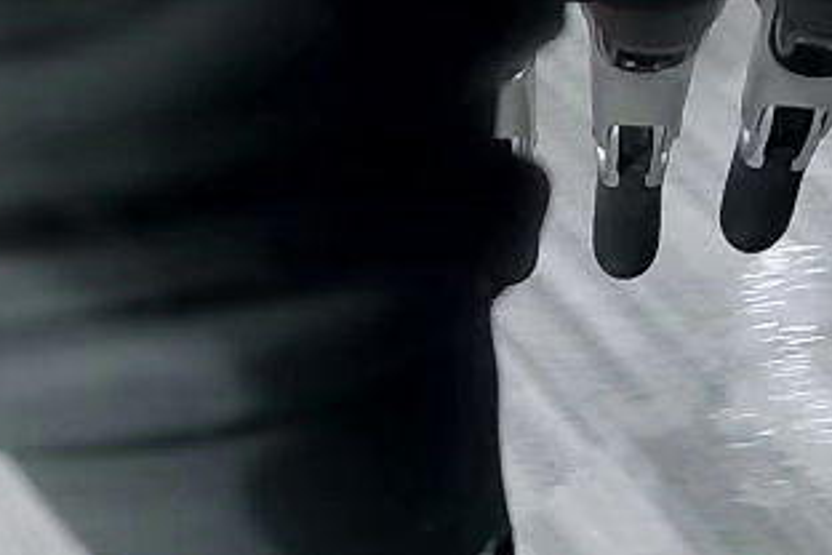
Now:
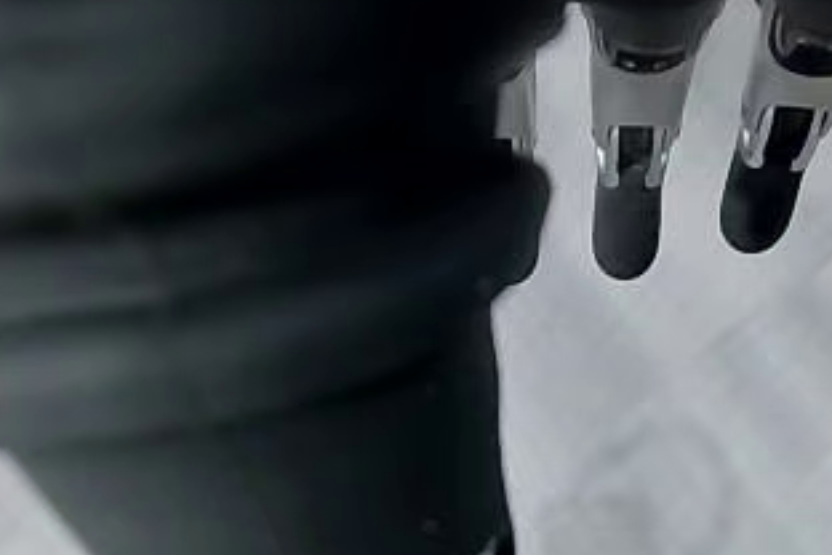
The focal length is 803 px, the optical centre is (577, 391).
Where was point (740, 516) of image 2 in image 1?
out of view
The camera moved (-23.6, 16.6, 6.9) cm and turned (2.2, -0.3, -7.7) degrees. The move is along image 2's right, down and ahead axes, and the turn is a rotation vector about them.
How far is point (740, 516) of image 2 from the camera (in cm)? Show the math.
Same point in image 1: out of view, so can't triangulate
Depth: about 54.3 cm
